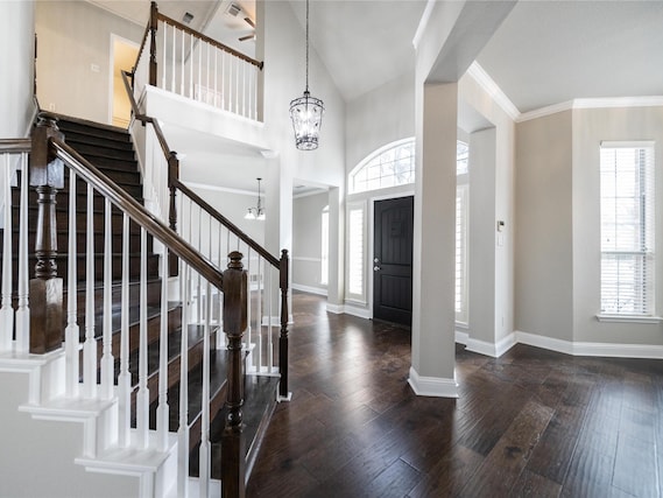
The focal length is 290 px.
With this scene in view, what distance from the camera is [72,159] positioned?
1.16 metres

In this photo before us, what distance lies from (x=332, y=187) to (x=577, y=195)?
3450 millimetres

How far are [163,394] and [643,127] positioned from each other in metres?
5.09

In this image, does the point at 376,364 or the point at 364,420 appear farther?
the point at 376,364

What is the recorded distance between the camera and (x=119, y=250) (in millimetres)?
2392

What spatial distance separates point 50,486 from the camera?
1101mm

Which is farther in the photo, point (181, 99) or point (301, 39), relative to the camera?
point (301, 39)

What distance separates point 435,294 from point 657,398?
6.47ft

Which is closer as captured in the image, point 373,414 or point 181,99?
point 373,414

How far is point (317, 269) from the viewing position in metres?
7.30

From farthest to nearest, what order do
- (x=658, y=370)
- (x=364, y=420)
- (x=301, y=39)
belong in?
(x=301, y=39)
(x=658, y=370)
(x=364, y=420)

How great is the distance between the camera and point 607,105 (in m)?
3.38

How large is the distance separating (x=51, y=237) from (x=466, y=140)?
13.5ft

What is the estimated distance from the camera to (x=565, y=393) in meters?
2.50

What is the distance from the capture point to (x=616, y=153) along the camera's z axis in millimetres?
3410

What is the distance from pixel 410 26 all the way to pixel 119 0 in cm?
525

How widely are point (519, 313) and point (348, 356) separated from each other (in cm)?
231

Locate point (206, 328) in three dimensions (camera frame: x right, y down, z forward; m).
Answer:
(-0.52, 0.33, 1.21)

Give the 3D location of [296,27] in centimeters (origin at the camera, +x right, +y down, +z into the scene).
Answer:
(-55, -346, 453)

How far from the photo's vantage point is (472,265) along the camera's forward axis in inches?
139

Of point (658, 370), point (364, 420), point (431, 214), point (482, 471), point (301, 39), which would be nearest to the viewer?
point (482, 471)

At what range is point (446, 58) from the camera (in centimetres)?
213

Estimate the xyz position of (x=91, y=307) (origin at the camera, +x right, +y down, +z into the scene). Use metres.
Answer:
(-0.95, 0.23, 1.14)
